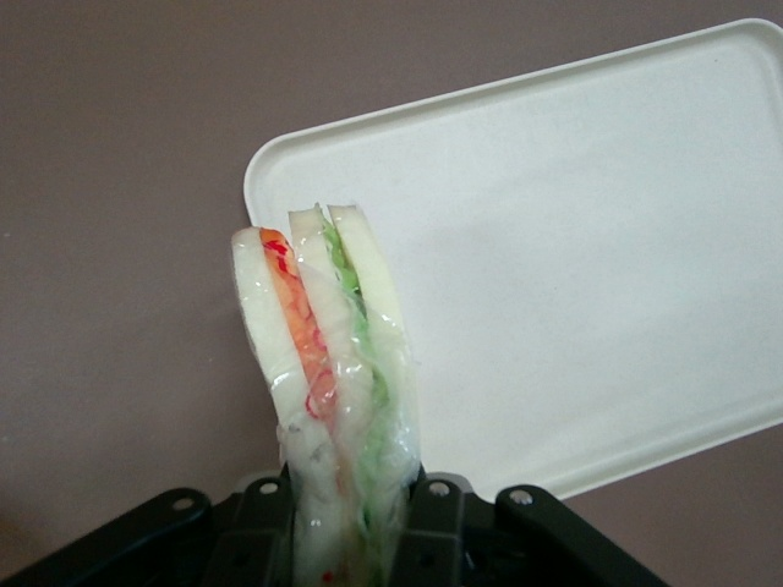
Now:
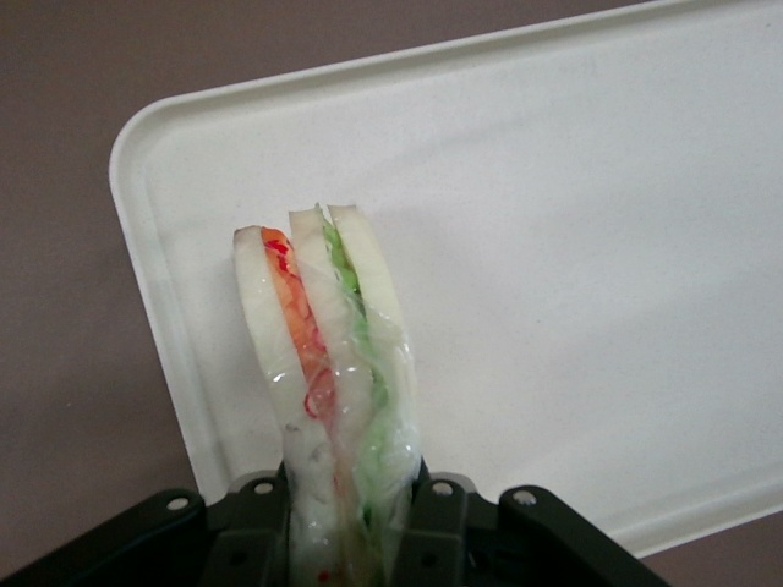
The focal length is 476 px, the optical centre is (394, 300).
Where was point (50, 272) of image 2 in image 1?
[199, 262]
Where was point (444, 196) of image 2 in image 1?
[480, 197]
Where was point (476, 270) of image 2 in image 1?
[506, 251]
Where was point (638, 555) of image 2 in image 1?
[645, 471]
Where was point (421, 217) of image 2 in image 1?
[463, 213]
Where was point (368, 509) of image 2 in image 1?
moved
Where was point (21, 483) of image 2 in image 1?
[180, 417]
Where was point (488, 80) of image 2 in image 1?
[508, 111]
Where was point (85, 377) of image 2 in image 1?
[223, 338]
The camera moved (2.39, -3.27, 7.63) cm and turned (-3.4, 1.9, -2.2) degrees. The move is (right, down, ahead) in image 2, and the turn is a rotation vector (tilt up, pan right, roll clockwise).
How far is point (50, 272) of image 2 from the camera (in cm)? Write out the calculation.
In image 1: (199, 262)
Lens distortion: small
With the camera's turn undone = (199, 262) rotated by (3.4, -1.9, 2.2) degrees = (181, 225)
Shift in x = 181 − 50 = 131 px
Pixels from centre = 181 − 394 = -213 px
Depth = (focal length × move right − pixels from centre × move ahead) ÷ shift = (476 × 2.39 − (-213) × 7.63) ÷ 131 = (1137.64 − (-1625.19)) ÷ 131 = 2762.83 ÷ 131 = 21.1 cm
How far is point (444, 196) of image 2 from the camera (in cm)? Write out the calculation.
In image 1: (480, 197)
Lens distortion: small
With the camera's turn undone = (480, 197) rotated by (3.4, -1.9, 2.2) degrees = (469, 171)
Shift in x = 469 − 444 = 25 px
Pixels from centre = 469 − 394 = 75 px
Depth = (focal length × move right − pixels from centre × move ahead) ÷ shift = (476 × 2.39 − 75 × 7.63) ÷ 25 = (1137.64 − 572.25) ÷ 25 = 565.39 ÷ 25 = 22.6 cm
